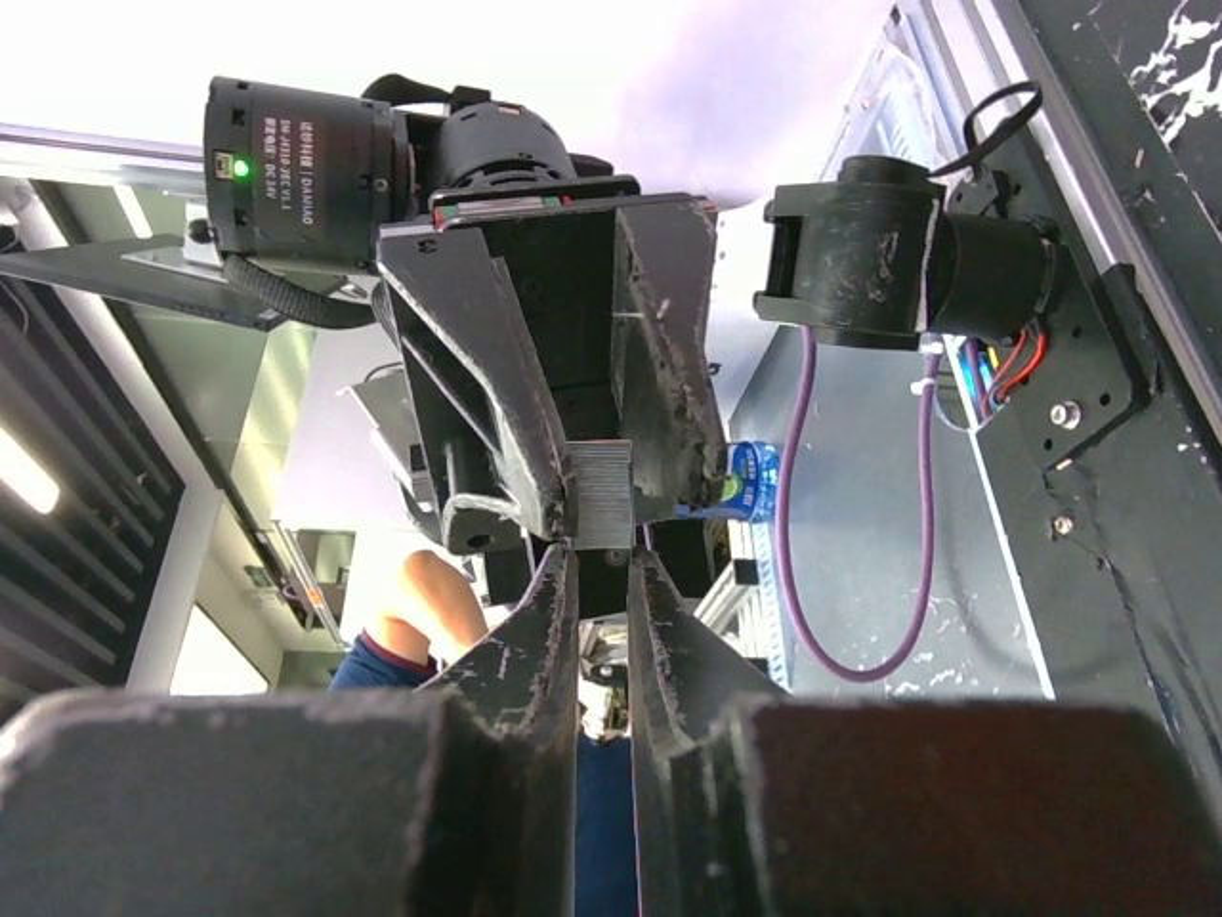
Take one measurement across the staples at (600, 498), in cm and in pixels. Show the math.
Physical size ≈ 2.0 cm
Endpoints: (598, 440), (603, 548)
Size in the image = √((603 - 598)² + (548 - 440)²) = 108 px
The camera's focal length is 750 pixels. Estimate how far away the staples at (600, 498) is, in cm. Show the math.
Depth = focal length · physical size / size in the image = 750 · 2.0 / 108 = 13.9 cm
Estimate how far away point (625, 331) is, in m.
0.165
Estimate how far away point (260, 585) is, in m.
4.275
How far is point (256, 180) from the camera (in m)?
0.221
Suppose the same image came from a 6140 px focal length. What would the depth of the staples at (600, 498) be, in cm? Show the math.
Depth = focal length · physical size / size in the image = 6140 · 2.0 / 108 = 113.7 cm
